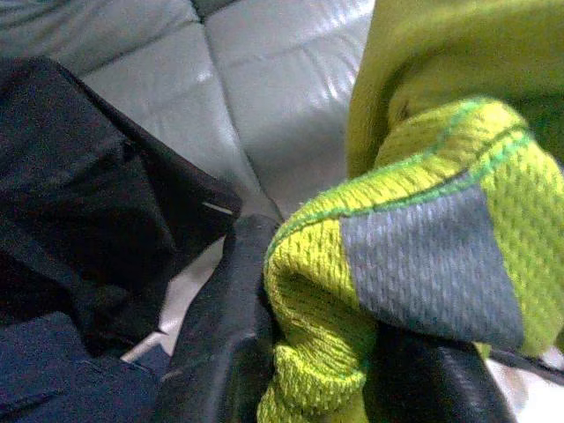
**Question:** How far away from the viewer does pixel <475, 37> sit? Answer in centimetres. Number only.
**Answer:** 6

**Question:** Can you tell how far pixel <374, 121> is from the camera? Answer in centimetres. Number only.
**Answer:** 8

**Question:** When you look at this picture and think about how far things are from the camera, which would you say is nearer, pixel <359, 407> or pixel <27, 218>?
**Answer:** pixel <359, 407>

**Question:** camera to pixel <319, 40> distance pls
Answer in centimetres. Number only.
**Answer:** 62

